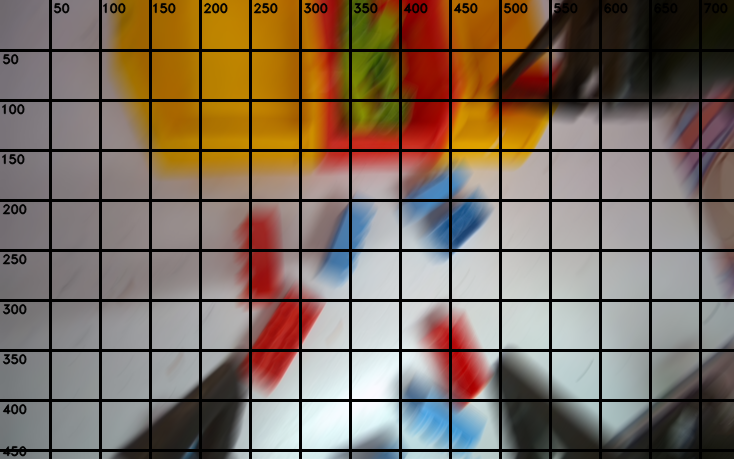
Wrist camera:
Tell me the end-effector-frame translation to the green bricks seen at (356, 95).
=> Left: 0.9 cm / up: 8.2 cm / forward: 20.7 cm
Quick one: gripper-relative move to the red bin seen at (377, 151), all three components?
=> Right: 1.1 cm / up: 3.8 cm / forward: 18.0 cm
